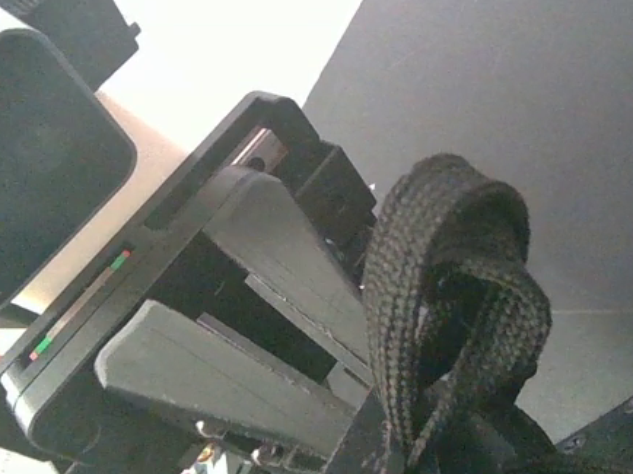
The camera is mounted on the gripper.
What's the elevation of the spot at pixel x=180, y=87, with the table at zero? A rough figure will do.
12 cm
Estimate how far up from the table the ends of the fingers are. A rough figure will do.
13 cm
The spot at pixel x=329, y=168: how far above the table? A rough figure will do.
13 cm
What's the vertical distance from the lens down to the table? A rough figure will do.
19 cm
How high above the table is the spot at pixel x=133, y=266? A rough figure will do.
17 cm
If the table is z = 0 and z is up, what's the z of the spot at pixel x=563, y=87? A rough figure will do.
0 cm
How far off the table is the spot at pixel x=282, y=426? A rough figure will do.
14 cm
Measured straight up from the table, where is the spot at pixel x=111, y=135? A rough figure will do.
18 cm
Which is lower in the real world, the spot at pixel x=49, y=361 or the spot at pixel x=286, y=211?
the spot at pixel x=286, y=211
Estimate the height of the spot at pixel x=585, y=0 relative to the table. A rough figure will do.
0 cm
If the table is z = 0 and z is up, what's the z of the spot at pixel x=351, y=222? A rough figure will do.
11 cm
